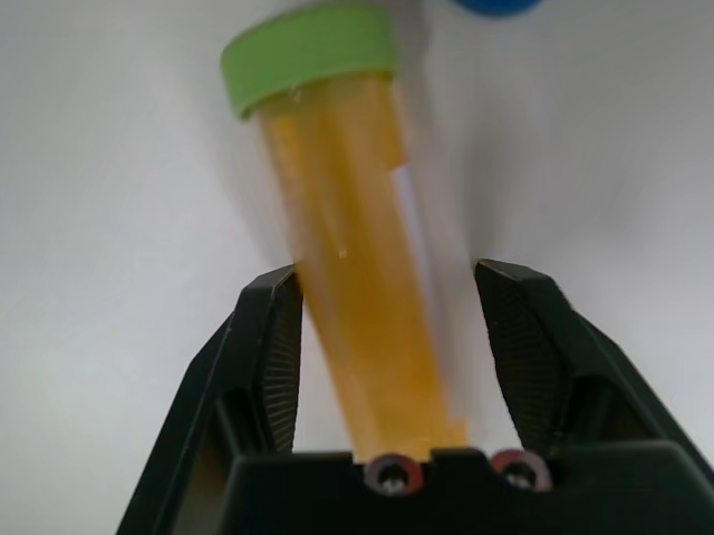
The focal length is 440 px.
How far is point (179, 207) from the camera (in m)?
0.103
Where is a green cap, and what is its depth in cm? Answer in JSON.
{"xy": [324, 41], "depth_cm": 7.2}
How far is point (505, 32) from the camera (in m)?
0.094
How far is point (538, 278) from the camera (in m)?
0.084
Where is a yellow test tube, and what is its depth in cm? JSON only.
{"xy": [310, 71], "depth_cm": 7.2}
